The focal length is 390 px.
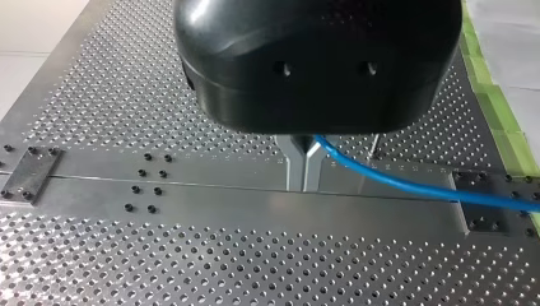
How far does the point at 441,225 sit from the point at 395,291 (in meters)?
0.12

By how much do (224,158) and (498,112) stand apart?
0.47 meters

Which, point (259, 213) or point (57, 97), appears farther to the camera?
point (57, 97)

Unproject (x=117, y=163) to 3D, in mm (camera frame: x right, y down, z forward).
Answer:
(-230, -2, 570)

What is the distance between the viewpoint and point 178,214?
51.5 centimetres

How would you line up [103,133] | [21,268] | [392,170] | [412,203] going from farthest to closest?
[103,133]
[392,170]
[412,203]
[21,268]

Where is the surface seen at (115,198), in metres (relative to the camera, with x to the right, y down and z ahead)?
(-0.218, 0.045, 0.531)

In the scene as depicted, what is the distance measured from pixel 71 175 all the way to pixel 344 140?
0.41m

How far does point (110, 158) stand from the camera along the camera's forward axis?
0.58 metres

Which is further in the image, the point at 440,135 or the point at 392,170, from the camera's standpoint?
the point at 440,135

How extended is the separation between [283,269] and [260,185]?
13.0 centimetres

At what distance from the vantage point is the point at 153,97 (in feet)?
2.18

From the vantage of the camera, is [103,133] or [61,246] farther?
[103,133]

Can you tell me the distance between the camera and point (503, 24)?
84.9cm

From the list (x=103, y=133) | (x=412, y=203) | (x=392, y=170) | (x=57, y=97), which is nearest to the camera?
(x=412, y=203)

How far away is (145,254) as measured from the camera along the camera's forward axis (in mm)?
477

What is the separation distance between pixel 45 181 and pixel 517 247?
2.091 ft

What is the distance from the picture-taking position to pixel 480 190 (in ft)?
1.78

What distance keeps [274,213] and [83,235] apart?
0.24 m

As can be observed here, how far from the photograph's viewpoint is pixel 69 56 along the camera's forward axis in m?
0.73

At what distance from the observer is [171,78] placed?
2.298 ft

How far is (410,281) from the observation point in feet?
1.51

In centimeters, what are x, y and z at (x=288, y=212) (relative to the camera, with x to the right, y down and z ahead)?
(1.9, 6.4, 52.1)
